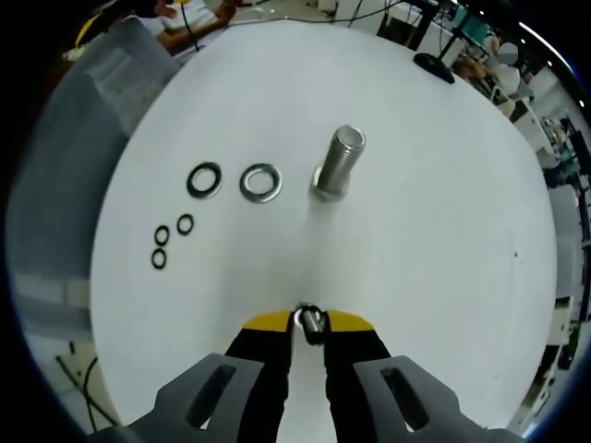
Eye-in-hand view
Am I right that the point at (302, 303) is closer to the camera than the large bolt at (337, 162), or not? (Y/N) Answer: N
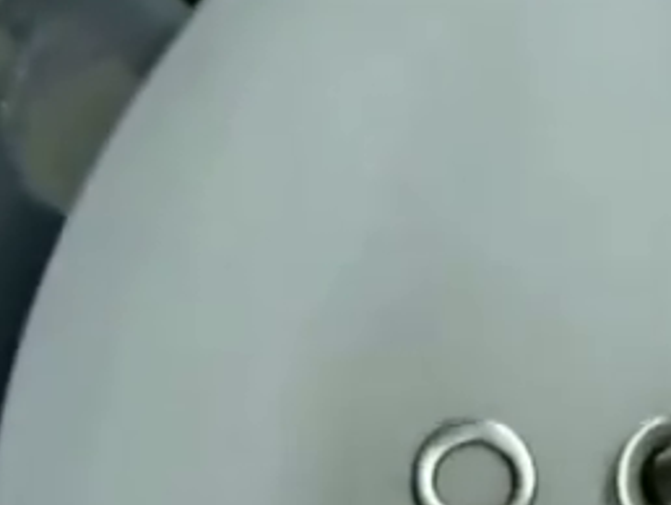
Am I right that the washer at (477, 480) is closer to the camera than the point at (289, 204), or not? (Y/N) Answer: Y
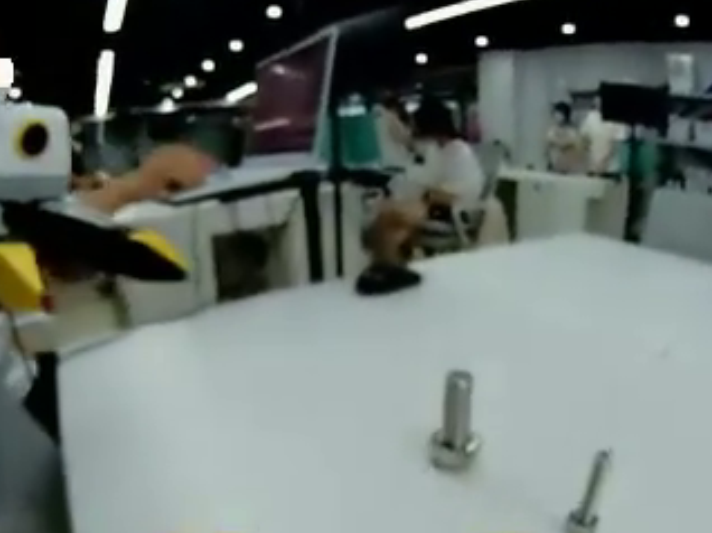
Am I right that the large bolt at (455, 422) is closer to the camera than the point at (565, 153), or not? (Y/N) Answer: Y
